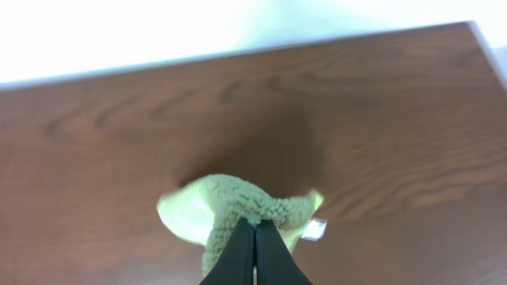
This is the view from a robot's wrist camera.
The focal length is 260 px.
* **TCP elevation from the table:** 14 inches
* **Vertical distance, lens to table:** 17 inches
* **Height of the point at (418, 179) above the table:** 0 inches
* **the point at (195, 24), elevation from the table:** 3 inches
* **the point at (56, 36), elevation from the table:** 3 inches
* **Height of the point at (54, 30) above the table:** 4 inches
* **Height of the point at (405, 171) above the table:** 0 inches
